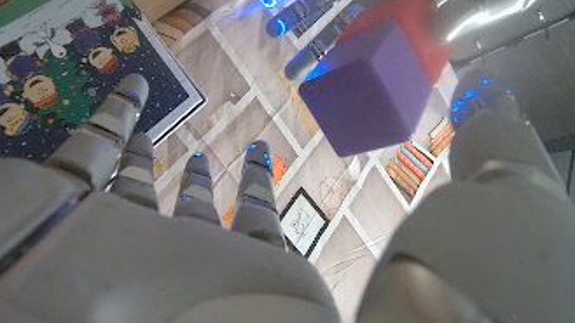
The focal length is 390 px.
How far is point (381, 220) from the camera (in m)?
0.869
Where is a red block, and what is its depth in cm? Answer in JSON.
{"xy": [408, 6], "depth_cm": 19.6}
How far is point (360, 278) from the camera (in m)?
0.800
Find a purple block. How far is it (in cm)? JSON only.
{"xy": [364, 91], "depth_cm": 16.6}
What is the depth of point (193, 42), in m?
0.716
